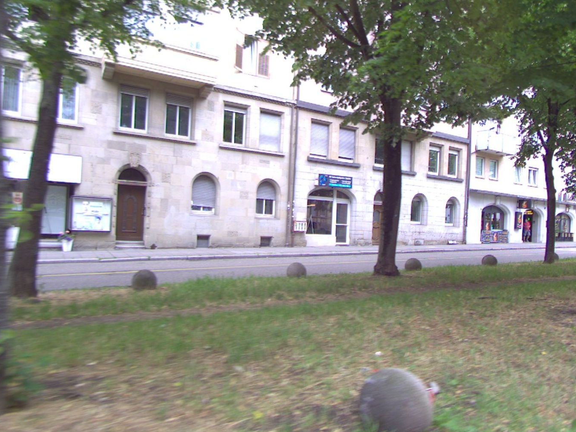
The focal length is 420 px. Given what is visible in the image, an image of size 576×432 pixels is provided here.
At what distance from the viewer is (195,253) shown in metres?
15.8

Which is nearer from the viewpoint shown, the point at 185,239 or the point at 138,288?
the point at 138,288

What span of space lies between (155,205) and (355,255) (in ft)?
27.7

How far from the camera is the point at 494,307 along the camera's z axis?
614 cm

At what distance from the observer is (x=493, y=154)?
29.5 m

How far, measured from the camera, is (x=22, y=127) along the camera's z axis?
15.2m

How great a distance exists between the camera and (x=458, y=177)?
1084 inches

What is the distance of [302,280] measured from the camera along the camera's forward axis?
834cm

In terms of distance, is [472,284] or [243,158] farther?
[243,158]

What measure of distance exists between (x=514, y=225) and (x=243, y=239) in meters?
22.1

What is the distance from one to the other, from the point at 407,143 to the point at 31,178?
63.6 feet

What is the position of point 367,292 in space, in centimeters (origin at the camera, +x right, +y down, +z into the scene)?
(130, 121, 685)

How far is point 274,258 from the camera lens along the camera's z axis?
49.1ft

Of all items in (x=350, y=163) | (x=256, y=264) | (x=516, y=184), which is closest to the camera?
(x=256, y=264)

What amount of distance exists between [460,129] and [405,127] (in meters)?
18.7

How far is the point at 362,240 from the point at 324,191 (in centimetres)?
464

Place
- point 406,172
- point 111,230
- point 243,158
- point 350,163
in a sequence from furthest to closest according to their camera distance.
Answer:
point 406,172, point 350,163, point 243,158, point 111,230

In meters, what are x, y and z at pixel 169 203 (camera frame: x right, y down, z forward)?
(-5.00, -0.50, 17.87)

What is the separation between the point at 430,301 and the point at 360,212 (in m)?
17.0

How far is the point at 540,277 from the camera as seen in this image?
9.86m

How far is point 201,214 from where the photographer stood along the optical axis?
18.5m

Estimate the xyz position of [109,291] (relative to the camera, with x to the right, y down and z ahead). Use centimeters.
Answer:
(-335, 137, 796)

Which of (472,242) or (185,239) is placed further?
(472,242)
